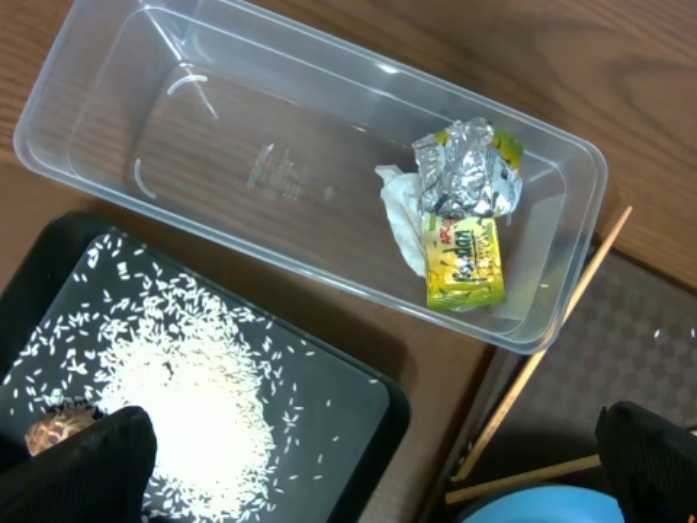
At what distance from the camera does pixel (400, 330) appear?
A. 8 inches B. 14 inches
B
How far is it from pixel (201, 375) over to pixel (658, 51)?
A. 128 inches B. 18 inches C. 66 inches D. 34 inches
B
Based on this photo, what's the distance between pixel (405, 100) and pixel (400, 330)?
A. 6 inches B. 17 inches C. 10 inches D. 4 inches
A
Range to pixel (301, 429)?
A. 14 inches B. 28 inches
A
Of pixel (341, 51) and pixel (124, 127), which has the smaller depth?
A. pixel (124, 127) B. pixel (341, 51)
B
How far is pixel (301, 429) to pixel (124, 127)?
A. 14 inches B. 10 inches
B
